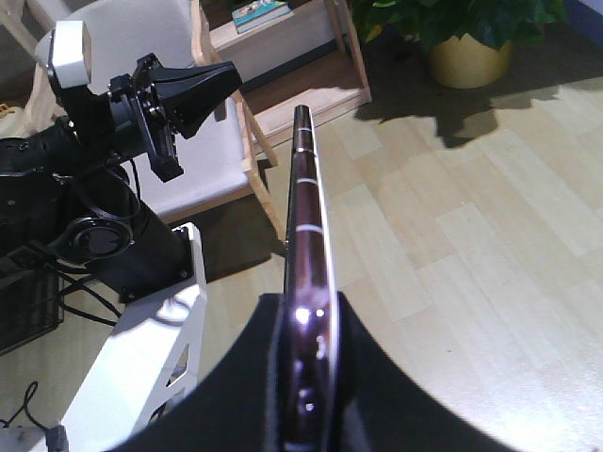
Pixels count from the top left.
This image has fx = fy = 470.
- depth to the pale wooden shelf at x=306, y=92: 1879 mm.
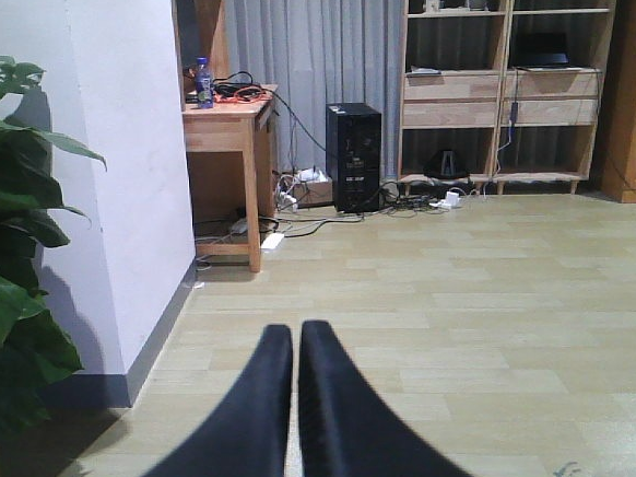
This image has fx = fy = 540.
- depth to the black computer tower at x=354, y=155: 3183 mm.
